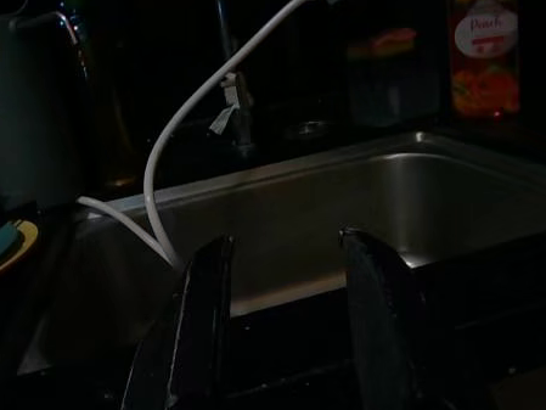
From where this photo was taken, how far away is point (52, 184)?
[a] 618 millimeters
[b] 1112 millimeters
a
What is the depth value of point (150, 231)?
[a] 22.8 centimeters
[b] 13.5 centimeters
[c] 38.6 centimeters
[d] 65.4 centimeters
d
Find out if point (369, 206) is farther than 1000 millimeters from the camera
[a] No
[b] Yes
a
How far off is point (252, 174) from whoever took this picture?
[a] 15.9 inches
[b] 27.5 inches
b
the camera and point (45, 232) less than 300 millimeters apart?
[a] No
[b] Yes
a
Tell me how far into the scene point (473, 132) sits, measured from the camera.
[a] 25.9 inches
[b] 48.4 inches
a
